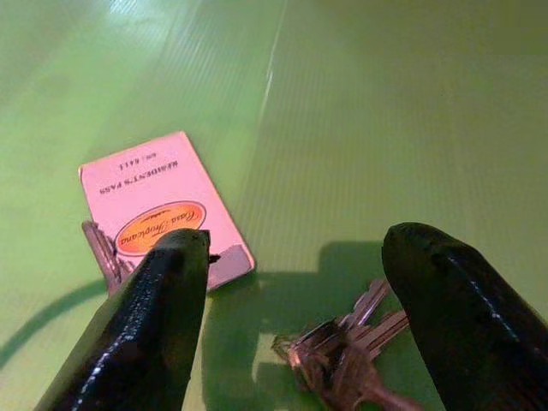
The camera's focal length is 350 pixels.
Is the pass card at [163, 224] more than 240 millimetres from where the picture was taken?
No.
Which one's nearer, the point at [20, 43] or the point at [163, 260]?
The point at [163, 260].
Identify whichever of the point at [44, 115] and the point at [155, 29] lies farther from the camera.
The point at [155, 29].
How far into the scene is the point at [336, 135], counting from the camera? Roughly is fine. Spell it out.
One hundred eighty-six millimetres.
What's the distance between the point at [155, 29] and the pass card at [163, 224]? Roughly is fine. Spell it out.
One hundred fifty-two millimetres.
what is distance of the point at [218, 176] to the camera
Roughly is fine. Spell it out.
One hundred sixty-nine millimetres.
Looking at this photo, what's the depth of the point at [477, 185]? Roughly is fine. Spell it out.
One hundred seventy-two millimetres.
